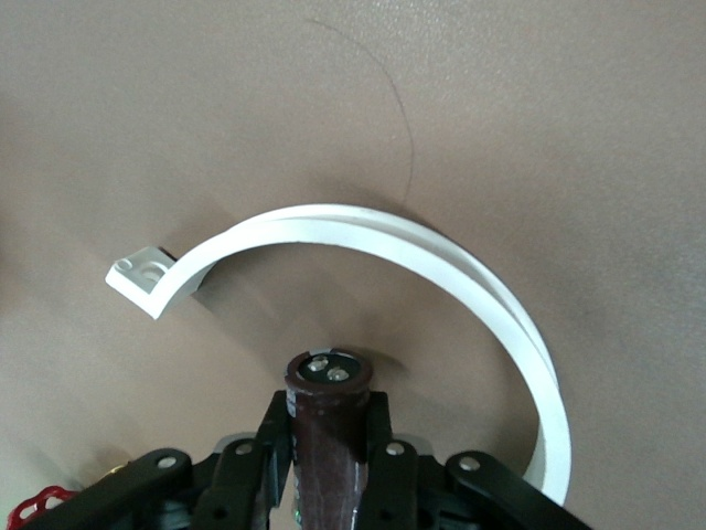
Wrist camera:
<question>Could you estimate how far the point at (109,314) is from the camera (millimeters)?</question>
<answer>The depth is 196 mm.</answer>
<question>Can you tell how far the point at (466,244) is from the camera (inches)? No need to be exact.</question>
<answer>The depth is 5 in.</answer>
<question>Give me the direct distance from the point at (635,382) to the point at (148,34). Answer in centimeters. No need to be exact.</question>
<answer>About 20 cm, straight-line.</answer>
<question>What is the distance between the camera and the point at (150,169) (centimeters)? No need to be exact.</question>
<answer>Roughly 16 cm from the viewpoint.</answer>
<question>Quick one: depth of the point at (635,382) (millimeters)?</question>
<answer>136 mm from the camera.</answer>
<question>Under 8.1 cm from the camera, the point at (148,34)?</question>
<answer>No.</answer>
